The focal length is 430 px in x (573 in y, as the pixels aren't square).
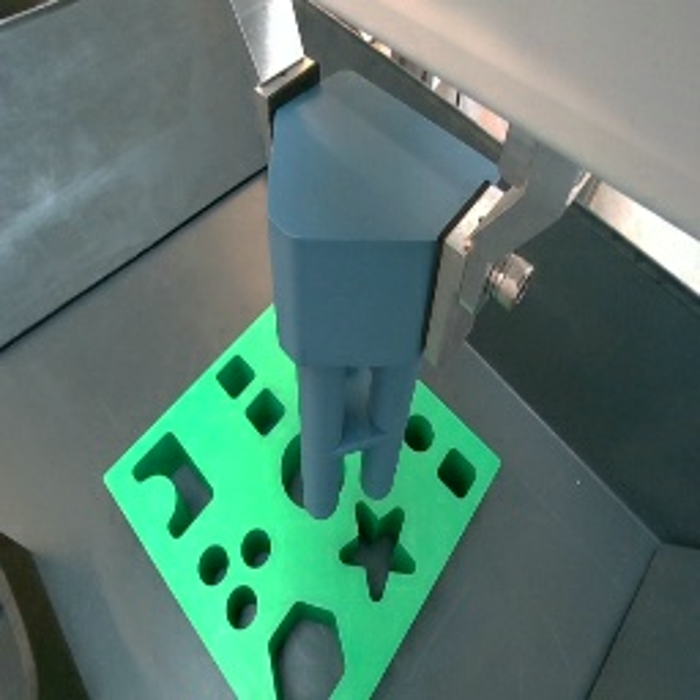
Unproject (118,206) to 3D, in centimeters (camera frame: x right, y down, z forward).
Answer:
(-25.0, -12.1, 47.4)

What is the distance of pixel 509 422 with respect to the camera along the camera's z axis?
0.42 m

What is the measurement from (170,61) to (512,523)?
51.7 cm

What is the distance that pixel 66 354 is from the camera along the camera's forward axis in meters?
0.44

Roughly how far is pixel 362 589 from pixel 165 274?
34.4 centimetres

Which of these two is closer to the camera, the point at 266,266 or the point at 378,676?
the point at 378,676

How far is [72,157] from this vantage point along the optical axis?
1.419 ft

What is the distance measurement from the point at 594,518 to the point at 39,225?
0.58 meters

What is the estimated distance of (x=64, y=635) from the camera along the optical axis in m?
0.33

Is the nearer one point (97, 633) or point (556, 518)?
point (97, 633)

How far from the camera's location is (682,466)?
33.6cm

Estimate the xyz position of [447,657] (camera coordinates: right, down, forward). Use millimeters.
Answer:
(82, 182, 333)

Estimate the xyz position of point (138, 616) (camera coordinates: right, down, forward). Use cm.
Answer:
(-16.3, 16.0, 33.7)

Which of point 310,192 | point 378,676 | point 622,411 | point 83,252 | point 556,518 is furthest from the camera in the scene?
point 83,252

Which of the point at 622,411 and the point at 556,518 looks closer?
the point at 622,411

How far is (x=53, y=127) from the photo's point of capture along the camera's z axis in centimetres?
41.2

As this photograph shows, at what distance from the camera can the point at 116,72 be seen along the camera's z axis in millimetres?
438

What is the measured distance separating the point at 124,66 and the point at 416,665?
511 millimetres

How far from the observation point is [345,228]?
0.12 meters

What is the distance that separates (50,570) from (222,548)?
0.16m

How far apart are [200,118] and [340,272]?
478mm

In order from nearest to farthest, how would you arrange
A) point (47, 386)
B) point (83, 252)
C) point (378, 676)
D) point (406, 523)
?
point (378, 676) → point (406, 523) → point (47, 386) → point (83, 252)

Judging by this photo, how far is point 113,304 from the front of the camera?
0.47m
